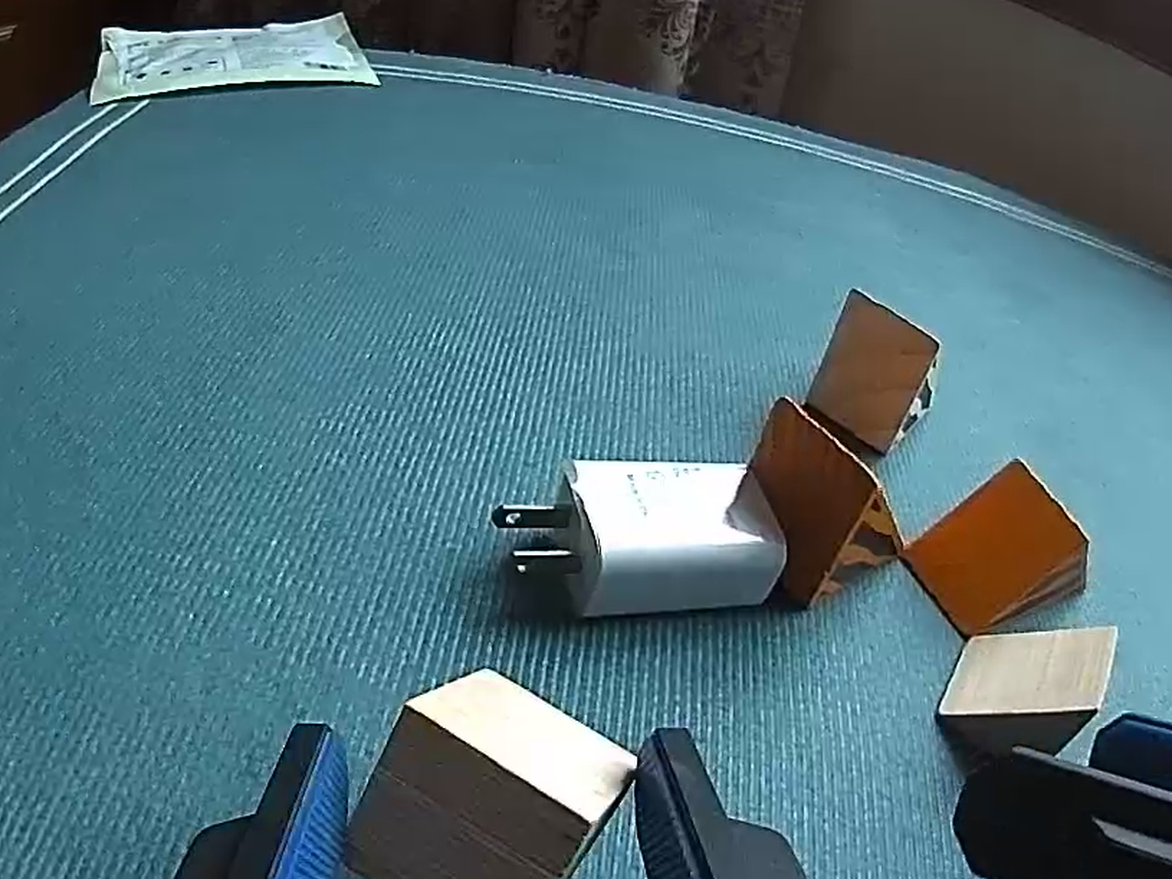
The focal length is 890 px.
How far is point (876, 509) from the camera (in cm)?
17.2
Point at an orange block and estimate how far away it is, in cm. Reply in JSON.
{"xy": [1005, 551], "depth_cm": 18.9}
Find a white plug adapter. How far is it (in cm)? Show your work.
Pixel: (646, 538)
Edges: (639, 463), (639, 612)
Apparent size = 612 − 463 = 149 px
Real size ≈ 3.1 cm
Depth = focal length × real size ÷ apparent size = 890 × 3.1 ÷ 149 = 18.5 cm
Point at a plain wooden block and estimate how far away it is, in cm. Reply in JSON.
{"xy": [1023, 688], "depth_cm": 16.1}
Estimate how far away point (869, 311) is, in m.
0.219
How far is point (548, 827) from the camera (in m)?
0.107
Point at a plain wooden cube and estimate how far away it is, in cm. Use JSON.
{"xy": [486, 791], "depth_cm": 11.0}
